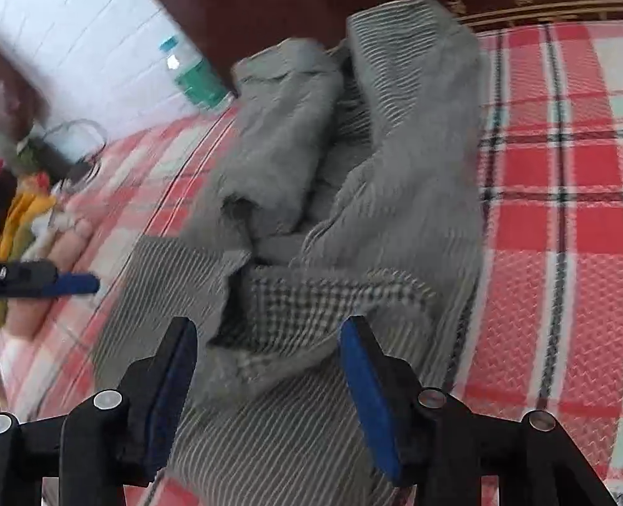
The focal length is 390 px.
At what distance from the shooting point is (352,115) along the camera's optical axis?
28.0 centimetres

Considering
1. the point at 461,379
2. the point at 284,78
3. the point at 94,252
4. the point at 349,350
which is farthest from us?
the point at 94,252

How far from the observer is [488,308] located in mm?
183

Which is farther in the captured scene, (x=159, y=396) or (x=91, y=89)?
(x=91, y=89)

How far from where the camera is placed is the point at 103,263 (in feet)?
1.514

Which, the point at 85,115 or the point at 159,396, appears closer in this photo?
the point at 159,396

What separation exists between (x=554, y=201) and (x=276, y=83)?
8.99 inches

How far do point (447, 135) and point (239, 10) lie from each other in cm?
35.6

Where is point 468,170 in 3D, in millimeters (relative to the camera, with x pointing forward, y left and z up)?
(224, -99, 49)

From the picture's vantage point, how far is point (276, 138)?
0.859 feet

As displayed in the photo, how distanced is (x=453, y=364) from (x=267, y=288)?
10.2cm

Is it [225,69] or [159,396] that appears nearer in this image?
[159,396]

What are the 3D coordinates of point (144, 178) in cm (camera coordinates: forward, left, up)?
(57.0, 26.6, 11.8)

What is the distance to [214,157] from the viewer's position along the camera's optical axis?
0.471 m

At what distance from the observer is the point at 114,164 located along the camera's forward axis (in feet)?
2.418

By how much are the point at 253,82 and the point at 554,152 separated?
249mm

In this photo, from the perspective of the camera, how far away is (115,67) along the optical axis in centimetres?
63.8

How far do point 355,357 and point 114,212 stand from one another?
1.840 ft

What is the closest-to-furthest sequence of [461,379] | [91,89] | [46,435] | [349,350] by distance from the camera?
[46,435]
[349,350]
[461,379]
[91,89]

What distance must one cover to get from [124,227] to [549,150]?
0.505 m

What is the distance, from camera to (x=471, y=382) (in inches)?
6.54

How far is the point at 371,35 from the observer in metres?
0.262

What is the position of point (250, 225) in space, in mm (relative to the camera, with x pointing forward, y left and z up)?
(259, 41, 18)
